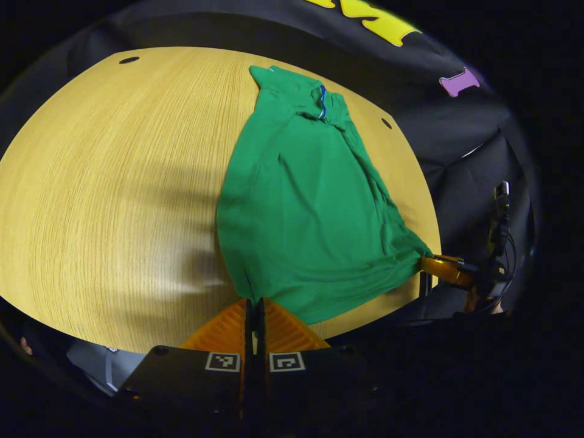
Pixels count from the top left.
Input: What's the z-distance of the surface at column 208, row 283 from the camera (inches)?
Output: 6.3 in.
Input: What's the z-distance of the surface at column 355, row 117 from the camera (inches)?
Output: 16.1 in.
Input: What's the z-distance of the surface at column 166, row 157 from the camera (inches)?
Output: 6.8 in.
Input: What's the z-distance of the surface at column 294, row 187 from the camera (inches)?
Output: 9.3 in.
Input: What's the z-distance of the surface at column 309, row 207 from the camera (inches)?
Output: 9.2 in.
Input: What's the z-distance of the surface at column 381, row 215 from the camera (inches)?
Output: 11.9 in.
